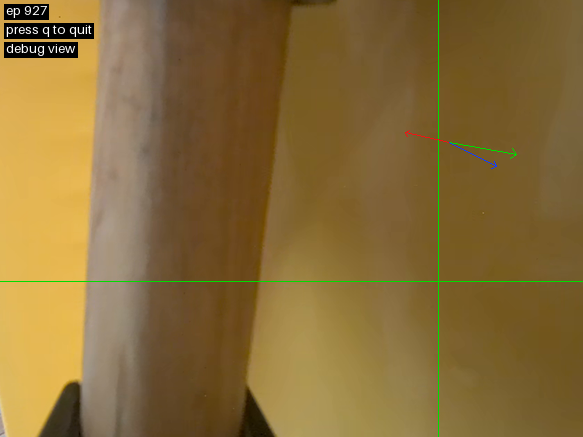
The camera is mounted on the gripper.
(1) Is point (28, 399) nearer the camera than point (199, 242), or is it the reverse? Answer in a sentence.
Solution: Point (199, 242) is in front.
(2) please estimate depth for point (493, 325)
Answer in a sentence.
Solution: The camera is 9.4 centimetres from point (493, 325).
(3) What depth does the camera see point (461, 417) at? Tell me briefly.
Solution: Somewhere near 10.5 centimetres.
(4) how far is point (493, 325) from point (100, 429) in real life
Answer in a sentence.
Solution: It comes to 6.6 centimetres.
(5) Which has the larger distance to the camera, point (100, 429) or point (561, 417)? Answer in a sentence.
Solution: My answer is point (561, 417).
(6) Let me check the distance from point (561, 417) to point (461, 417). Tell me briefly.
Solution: roughly 1.8 centimetres
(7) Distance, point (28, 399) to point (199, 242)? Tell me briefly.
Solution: About 19.2 centimetres, straight-line.
